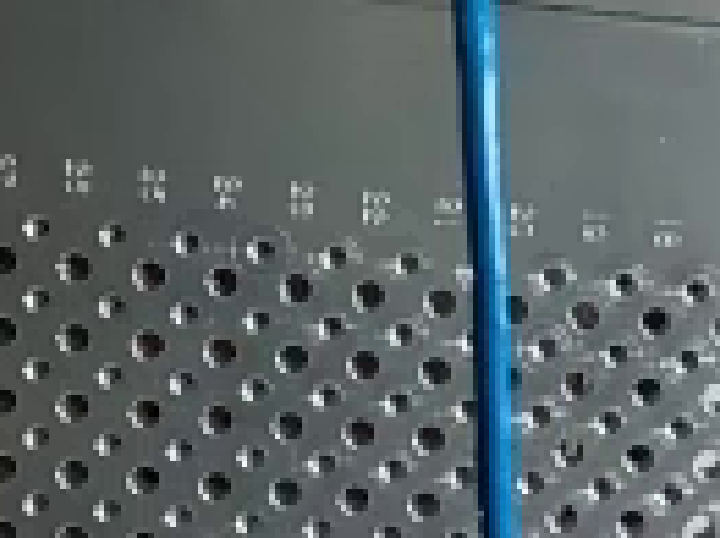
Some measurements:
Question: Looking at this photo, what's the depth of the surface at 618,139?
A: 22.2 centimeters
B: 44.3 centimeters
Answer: B

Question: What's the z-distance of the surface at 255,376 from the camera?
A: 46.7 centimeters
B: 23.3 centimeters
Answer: A

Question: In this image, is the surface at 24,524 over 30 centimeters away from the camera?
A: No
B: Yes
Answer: B

